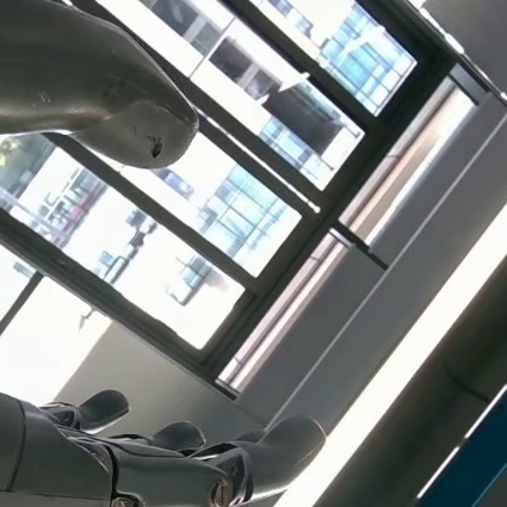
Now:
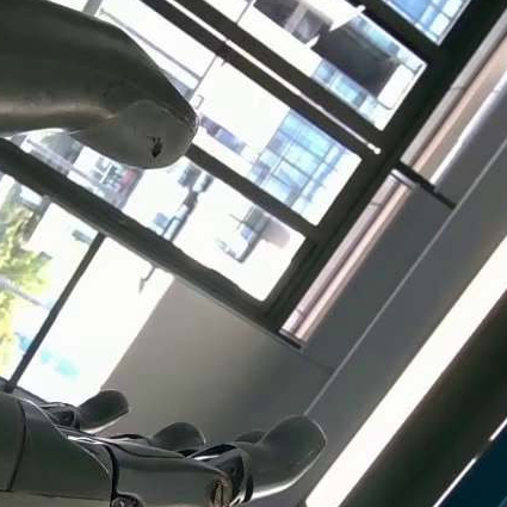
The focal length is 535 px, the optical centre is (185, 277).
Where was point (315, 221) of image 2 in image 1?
[255, 273]
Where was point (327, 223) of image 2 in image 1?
[267, 275]
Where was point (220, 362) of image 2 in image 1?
[154, 409]
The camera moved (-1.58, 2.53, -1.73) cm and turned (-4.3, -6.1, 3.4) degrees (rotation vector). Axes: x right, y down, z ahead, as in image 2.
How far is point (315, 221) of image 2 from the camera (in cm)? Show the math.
Same point in image 1: (255, 273)
Lens distortion: small
Without the rotation = (255, 273) rotated by (4.3, 6.1, -3.4) degrees = (313, 226)
Disparity in y = 226 - 221 = 5 px, too small to triangulate
Depth by eye ≈ 295.7 cm
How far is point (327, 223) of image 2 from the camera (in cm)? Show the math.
Same point in image 1: (267, 275)
Lens distortion: small
Without the rotation = (267, 275) rotated by (4.3, 6.1, -3.4) degrees = (325, 228)
Disparity in y = 228 - 223 = 5 px, too small to triangulate
Depth by eye ≈ 295.5 cm
